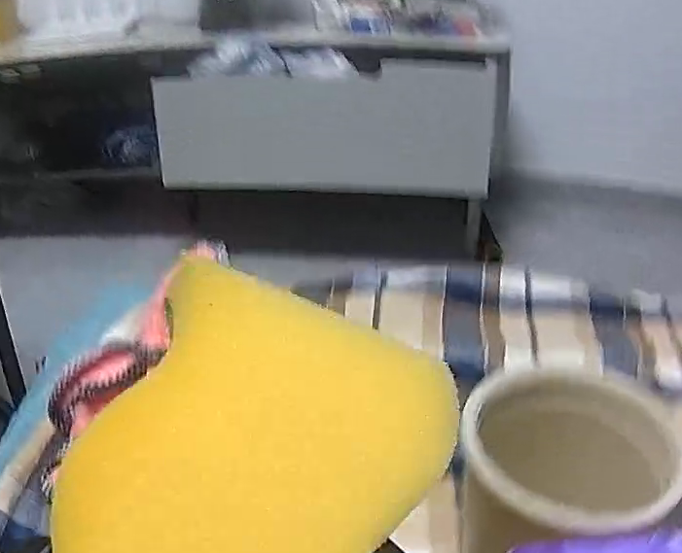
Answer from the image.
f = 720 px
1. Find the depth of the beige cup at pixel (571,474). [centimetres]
About 27.8 centimetres
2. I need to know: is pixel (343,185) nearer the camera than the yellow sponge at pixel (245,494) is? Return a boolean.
False
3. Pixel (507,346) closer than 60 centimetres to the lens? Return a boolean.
True
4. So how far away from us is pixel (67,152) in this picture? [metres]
About 1.441 metres
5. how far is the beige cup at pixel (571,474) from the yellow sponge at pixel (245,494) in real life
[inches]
About 8.0 inches
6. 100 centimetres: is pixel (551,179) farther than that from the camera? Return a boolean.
True
